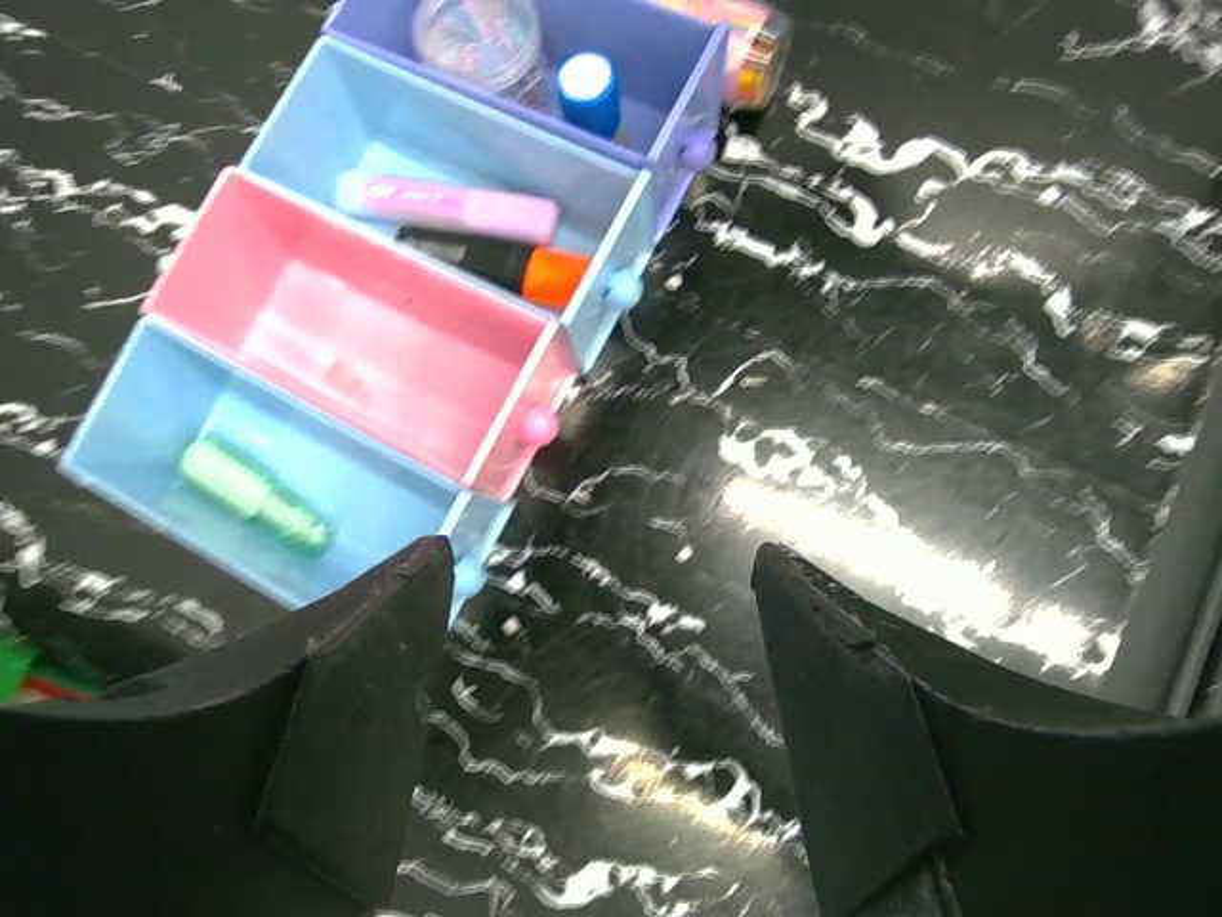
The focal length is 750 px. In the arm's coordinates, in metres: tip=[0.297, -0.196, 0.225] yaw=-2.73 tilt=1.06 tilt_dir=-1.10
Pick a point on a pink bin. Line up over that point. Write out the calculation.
Pink bin: at (379, 335)
Where the gripper would land: (650, 589)
Gap right in the image ≈ -0.139 m
Gap up in the image ≈ 0.127 m
Image right, in the arm's axes = (cos(yaw), sin(yaw)) = (cos(-2.73), sin(-2.73)) = (-0.916, -0.400)
Image up, in the arm's axes = (-sin(yaw), cos(yaw)) = (0.400, -0.916)
Move = gap right × image right + gap up × image up = -0.139 × (-0.916, -0.400) + 0.127 × (0.400, -0.916) = (0.178, -0.061) m
Target = tip + move = (0.297, -0.196) + (0.178, -0.061) = (0.475, -0.257) m
Length of the move = √(0.178² + (-0.061)²) = 0.188 m
Lined up already (within 0.02 m)? 0.188 ≥ 0.02, so no
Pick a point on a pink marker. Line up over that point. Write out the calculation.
Pink marker: at (426, 205)
Where the gripper would land: (650, 589)
Gap right in the image ≈ -0.112 m
Gap up in the image ≈ 0.189 m
Image right, in the arm's axes = (cos(yaw), sin(yaw)) = (cos(-2.73), sin(-2.73)) = (-0.916, -0.400)
Image up, in the arm's axes = (-sin(yaw), cos(yaw)) = (0.400, -0.916)
Move = gap right × image right + gap up × image up = -0.112 × (-0.916, -0.400) + 0.189 × (0.400, -0.916) = (0.178, -0.128) m
Target = tip + move = (0.297, -0.196) + (0.178, -0.128) = (0.475, -0.324) m
Length of the move = √(0.178² + (-0.128)²) = 0.219 m
Lined up already (within 0.02 m)? 0.219 ≥ 0.02, so no
